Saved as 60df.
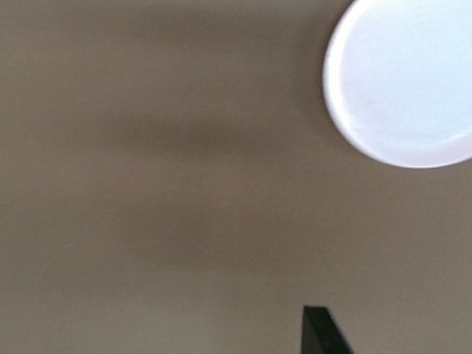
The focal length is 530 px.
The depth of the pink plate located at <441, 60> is 46.7 cm.
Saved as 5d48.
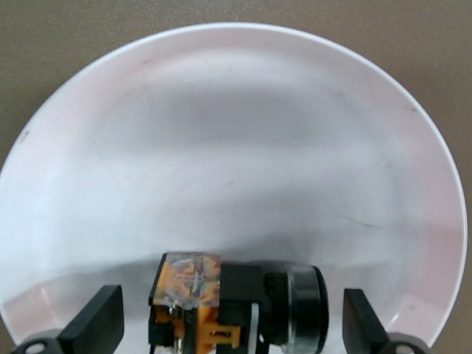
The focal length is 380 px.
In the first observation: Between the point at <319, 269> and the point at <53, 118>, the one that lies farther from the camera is the point at <319, 269>.
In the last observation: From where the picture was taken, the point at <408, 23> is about 14.0 cm away.
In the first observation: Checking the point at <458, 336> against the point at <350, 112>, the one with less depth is the point at <350, 112>.
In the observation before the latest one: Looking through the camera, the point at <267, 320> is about 58.7 cm away.
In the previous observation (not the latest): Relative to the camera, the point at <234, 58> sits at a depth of 45.7 cm.
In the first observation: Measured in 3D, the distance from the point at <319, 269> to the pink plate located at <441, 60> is 23.8 cm.
